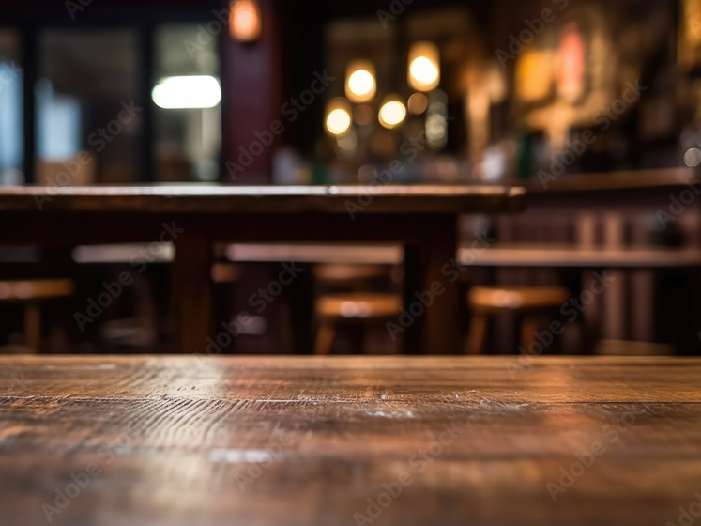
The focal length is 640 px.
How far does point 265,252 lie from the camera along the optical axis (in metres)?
3.49

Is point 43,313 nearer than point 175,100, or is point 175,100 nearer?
point 43,313

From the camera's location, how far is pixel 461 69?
7277 mm

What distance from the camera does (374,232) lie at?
5.46 feet

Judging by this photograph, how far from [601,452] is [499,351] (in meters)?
3.95

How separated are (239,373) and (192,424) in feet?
0.92

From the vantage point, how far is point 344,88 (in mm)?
7782

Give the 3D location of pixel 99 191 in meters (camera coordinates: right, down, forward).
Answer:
(-0.60, -0.17, 1.52)

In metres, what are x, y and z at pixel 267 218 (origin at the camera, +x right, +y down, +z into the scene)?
(-0.22, -0.12, 1.70)

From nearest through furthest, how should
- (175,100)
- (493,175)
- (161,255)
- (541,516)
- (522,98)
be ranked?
(541,516) < (161,255) < (493,175) < (522,98) < (175,100)

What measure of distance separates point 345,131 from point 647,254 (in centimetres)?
519

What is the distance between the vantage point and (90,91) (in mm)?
10686

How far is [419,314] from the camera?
181 centimetres

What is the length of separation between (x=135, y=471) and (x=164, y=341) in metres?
3.94

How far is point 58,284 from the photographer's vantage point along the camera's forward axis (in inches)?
140

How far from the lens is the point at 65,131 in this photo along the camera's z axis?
374 inches

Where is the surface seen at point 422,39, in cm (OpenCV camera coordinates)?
(83, -257, 738)

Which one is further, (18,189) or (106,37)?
(106,37)

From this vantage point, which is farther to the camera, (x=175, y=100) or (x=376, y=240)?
(x=175, y=100)

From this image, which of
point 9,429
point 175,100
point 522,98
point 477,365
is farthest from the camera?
point 175,100

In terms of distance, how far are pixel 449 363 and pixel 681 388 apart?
338 mm

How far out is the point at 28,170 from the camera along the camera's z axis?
6845mm

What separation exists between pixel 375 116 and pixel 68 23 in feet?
11.8
